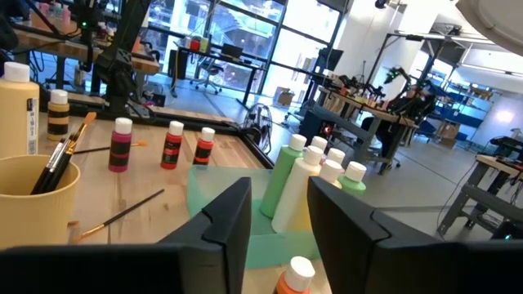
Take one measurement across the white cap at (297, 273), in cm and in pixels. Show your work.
Actual size ≈ 2.6 cm
Edges: (287, 268), (311, 280)
Size in pixels = √((311 − 287)² + (280 − 268)²) = 27 px
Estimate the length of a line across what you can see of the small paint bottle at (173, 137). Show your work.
Actual size ≈ 10.2 cm
Edges: (168, 168), (177, 121)
Size in pixels = √((177 − 168)² + (168 − 121)²) = 48 px
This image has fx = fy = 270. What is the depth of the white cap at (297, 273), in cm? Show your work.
Depth = focal length × actual size ÷ size in pixels = 270 × 2.6 ÷ 27 = 26.0 cm
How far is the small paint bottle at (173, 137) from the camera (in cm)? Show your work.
Depth = focal length × actual size ÷ size in pixels = 270 × 10.2 ÷ 48 = 57.4 cm
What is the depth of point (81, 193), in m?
0.413
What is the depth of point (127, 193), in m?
0.445
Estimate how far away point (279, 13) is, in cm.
473.3
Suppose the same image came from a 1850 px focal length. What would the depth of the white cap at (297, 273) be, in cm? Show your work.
Depth = focal length × actual size ÷ size in pixels = 1850 × 2.6 ÷ 27 = 178.1 cm
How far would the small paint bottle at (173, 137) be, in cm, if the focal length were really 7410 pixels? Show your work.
Depth = focal length × actual size ÷ size in pixels = 7410 × 10.2 ÷ 48 = 1574.6 cm
